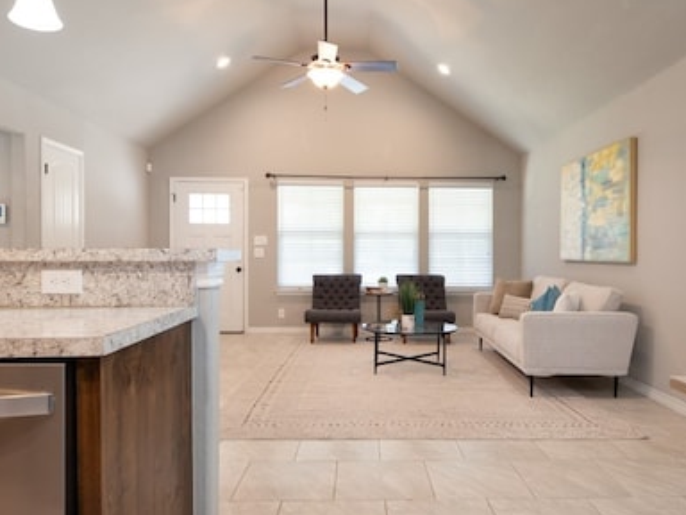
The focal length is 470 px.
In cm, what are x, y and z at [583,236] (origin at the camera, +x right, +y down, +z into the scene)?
(240, -21, 449)

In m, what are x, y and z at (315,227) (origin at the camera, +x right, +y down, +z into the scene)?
(-0.35, -0.43, 6.72)

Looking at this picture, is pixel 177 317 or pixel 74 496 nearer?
pixel 74 496

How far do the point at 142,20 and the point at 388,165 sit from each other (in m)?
3.48

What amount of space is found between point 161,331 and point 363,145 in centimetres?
558

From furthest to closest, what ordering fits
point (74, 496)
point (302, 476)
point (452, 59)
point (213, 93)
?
point (213, 93), point (452, 59), point (302, 476), point (74, 496)

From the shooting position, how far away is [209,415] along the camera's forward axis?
1.73 meters

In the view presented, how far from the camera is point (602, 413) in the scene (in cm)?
325

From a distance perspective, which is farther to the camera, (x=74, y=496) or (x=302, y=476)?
(x=302, y=476)

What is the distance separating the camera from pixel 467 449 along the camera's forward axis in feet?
9.02

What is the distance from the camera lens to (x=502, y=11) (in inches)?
147

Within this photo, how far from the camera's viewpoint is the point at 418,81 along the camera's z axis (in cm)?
644

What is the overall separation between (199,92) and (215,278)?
4.95 m

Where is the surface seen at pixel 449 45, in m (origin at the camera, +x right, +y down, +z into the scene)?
(1.13, -2.22, 4.82)

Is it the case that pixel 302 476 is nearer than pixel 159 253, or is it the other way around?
pixel 159 253

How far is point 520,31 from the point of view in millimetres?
3851

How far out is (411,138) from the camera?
21.6ft

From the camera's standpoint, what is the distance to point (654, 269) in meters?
3.47

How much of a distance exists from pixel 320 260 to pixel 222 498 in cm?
455

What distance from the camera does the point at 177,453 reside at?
1.57 metres

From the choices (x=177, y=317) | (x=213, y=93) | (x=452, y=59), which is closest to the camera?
(x=177, y=317)

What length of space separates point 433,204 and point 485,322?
2.19m

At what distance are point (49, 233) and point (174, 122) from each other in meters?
2.49
